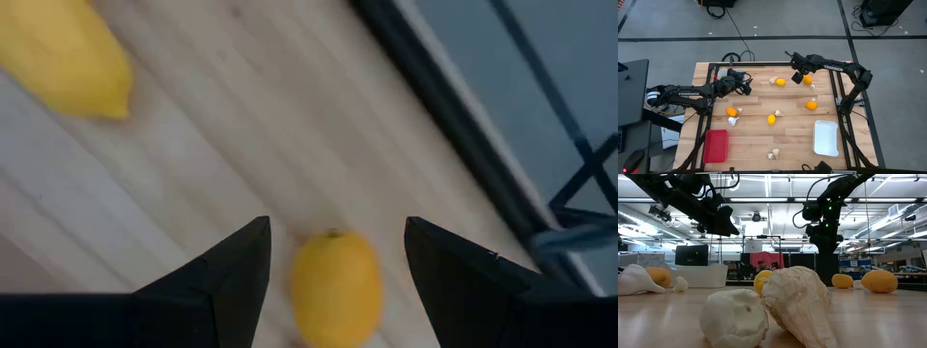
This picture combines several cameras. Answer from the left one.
How far should I advance the hand so its fingertips are level with the lemon located at [336, 288] (centimetres)? Roughly is fine. Say it as you would aloud.
Answer: Four centimetres.
To center the gripper's aim on the lemon located at [336, 288], which vertical direction in the camera picture?
Answer: Down.
